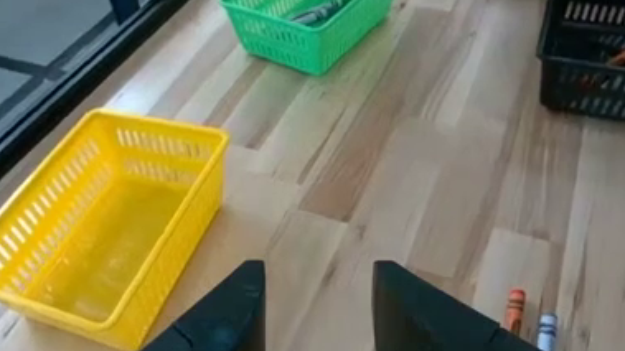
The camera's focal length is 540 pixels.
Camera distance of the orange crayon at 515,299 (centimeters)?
It's 30.4cm away.
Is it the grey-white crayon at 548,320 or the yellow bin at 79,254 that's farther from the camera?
The yellow bin, I'd say.
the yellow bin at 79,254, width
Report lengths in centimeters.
I'd put it at 11.4cm.
